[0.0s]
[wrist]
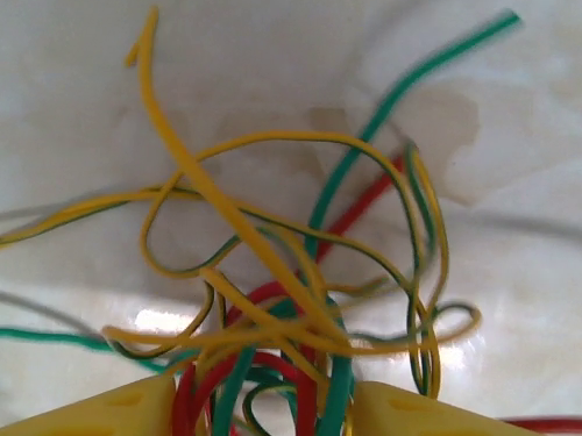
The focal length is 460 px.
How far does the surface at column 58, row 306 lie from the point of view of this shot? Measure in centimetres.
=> about 11.4 cm
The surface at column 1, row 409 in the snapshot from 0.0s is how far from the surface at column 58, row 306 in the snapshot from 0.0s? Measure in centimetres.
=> about 3.9 cm
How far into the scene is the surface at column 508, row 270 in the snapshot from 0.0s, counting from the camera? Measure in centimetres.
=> about 12.0 cm
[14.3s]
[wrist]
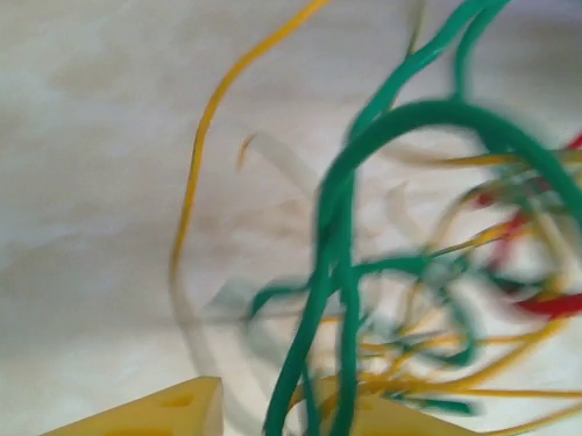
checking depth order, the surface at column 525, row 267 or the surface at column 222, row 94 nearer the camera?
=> the surface at column 222, row 94
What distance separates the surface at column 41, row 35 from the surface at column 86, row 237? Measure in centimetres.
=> about 8.3 cm
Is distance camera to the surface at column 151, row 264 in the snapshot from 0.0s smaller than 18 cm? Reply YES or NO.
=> YES
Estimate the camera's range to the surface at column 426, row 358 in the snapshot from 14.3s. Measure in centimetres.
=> about 19.9 cm
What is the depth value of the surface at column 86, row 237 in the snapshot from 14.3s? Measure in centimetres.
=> about 17.0 cm
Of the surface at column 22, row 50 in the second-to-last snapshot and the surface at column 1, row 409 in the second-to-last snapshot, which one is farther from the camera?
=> the surface at column 1, row 409 in the second-to-last snapshot
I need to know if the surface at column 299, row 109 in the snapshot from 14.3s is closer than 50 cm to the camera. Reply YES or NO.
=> YES
